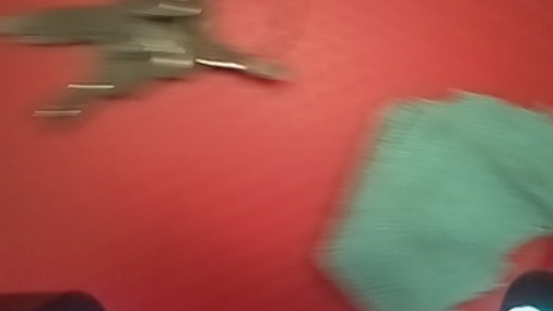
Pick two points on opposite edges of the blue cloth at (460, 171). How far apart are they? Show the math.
Real span: about 7.4 cm
Opposite edges: (422, 100), (509, 260)
Apparent span = sqrt((509 - 422)^2 + (260 - 100)^2) = 182 px
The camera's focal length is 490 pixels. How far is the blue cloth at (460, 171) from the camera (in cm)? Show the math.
Depth = focal length * real span / apparent span = 490 * 7.4 / 182 = 19.9 cm
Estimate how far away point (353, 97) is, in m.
0.19
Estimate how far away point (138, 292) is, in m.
0.19
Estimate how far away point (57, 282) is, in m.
0.18
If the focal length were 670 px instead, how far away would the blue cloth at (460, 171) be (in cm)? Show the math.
Depth = focal length * real span / apparent span = 670 * 7.4 / 182 = 27.2 cm
